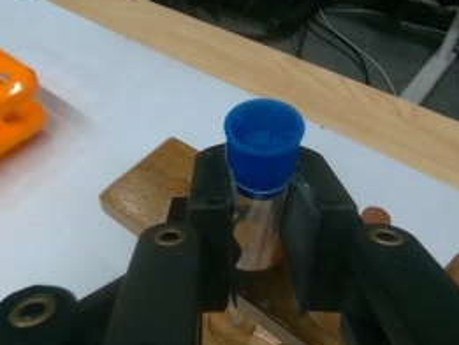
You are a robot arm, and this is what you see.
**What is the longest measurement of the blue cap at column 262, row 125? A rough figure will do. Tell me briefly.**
2 centimetres.

